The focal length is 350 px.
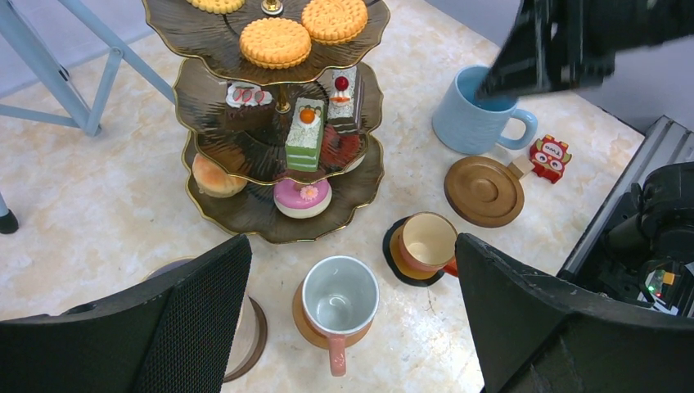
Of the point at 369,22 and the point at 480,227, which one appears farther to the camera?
the point at 480,227

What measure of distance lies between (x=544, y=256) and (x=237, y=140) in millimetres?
398

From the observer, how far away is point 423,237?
1.282 ft

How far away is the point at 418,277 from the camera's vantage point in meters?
0.415

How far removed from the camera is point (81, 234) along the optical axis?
1.330 feet

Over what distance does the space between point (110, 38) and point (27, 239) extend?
247 millimetres

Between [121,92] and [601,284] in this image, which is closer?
[601,284]

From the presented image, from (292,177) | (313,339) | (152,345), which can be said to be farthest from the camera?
(313,339)

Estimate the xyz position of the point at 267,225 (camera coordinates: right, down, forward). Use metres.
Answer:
(-0.099, 0.033, 0.410)

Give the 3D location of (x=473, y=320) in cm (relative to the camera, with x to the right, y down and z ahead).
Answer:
(4.4, 4.5, 12.7)

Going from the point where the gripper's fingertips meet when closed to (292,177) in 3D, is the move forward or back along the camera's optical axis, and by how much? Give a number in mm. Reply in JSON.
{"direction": "forward", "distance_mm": 173}

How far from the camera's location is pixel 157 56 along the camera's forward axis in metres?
0.561

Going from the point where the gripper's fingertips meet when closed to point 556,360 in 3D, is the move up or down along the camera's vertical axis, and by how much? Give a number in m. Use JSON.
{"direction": "down", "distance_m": 0.017}

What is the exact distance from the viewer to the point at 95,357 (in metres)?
0.059

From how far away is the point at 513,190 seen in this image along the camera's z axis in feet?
1.608

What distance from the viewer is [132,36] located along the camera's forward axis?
593 mm

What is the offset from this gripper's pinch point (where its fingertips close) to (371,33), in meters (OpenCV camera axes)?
(0.013, -0.137, 0.105)

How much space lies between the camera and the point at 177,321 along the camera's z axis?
0.282 ft

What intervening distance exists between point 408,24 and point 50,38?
0.580m

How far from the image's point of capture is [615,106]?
0.651 metres

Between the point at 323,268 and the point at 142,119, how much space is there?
362 millimetres

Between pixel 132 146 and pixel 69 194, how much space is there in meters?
0.093

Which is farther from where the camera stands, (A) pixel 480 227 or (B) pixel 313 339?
(A) pixel 480 227

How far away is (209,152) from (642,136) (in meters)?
0.671

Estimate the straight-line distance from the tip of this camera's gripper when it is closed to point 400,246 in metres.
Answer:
0.249

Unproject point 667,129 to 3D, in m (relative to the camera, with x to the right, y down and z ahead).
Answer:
(0.533, -0.113, 0.592)

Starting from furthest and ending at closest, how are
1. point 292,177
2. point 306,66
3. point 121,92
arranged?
point 121,92 > point 292,177 > point 306,66
